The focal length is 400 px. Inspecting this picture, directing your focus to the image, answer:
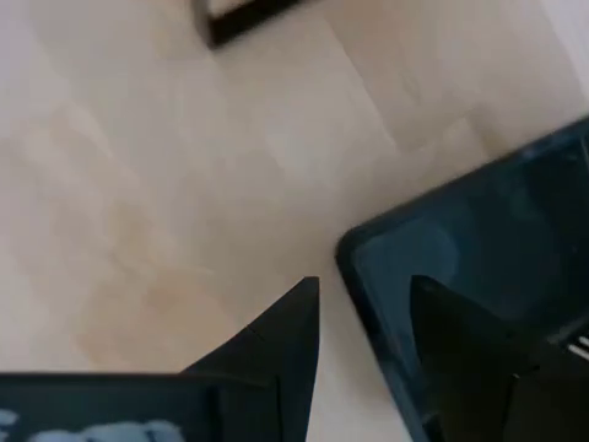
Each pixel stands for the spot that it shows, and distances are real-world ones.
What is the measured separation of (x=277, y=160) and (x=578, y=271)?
151 mm

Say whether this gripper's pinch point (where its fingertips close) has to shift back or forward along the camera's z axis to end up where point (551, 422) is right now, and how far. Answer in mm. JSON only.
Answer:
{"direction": "back", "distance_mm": 62}

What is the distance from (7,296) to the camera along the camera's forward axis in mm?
142

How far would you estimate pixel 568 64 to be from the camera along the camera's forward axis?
177mm

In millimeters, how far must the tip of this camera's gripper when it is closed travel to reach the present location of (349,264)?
52

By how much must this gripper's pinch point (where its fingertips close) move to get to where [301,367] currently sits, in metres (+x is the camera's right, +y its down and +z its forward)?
(-0.018, 0.008, -0.034)

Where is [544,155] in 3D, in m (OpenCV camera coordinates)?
(0.115, -0.030, 0.172)

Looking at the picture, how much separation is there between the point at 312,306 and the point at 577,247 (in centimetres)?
16.0

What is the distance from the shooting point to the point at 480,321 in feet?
0.24

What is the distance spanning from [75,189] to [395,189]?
0.12m

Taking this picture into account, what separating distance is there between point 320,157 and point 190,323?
8.1 cm

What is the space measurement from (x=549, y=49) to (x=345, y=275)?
0.469 feet

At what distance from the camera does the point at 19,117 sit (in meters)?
0.14

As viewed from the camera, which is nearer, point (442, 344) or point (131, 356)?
point (442, 344)

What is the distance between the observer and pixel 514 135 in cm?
17.2

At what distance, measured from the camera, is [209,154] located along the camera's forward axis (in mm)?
152

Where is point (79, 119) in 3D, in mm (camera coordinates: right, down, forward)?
(-76, -36, 145)

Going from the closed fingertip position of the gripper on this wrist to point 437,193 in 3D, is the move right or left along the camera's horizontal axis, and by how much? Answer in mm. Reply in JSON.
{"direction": "right", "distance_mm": 42}

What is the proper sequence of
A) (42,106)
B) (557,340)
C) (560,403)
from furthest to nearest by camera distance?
(557,340)
(42,106)
(560,403)

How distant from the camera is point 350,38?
0.526 feet

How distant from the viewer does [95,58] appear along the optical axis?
0.15m

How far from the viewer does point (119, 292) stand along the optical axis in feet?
0.48

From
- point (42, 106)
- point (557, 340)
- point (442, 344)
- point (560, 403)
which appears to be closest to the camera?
point (560, 403)

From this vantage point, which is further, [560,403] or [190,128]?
[190,128]

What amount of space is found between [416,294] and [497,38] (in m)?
0.14

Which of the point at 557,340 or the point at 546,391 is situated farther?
the point at 557,340

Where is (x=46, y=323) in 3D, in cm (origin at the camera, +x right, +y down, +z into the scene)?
(-8.6, 3.6, 14.4)
